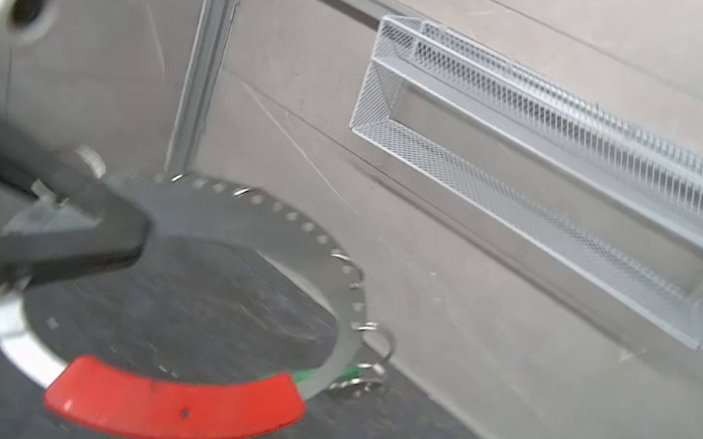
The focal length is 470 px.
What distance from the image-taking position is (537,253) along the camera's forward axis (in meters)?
0.61

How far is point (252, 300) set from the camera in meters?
0.71

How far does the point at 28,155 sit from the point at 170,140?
0.73m

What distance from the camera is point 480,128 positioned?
2.040ft

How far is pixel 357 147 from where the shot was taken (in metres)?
0.72

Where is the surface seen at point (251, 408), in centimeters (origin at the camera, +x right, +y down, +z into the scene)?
(-3.6, 6.4, 17.0)

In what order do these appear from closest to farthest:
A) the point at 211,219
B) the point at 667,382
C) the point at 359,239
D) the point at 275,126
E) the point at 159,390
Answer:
the point at 159,390 → the point at 211,219 → the point at 667,382 → the point at 359,239 → the point at 275,126

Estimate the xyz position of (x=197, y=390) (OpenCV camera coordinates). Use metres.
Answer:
(-0.053, 0.056, 0.166)

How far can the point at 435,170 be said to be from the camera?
0.57 meters

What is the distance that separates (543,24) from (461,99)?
0.14 m

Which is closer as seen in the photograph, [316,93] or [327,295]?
[327,295]

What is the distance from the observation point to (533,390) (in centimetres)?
63.9

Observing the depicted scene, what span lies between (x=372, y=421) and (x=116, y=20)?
24.44 inches

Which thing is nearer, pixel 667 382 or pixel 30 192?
pixel 30 192

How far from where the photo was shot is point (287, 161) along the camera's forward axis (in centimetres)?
79.8

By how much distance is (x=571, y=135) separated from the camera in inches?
21.08

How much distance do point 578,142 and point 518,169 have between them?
0.09 metres

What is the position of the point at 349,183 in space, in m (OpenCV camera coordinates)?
(-0.003, -0.052, 0.741)

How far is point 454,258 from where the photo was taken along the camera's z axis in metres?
0.67

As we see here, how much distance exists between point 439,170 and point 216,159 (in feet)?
1.54

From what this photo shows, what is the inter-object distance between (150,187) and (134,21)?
2.028 feet

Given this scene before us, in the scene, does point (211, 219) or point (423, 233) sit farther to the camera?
point (423, 233)

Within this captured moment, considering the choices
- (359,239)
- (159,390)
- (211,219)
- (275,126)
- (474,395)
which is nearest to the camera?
(159,390)
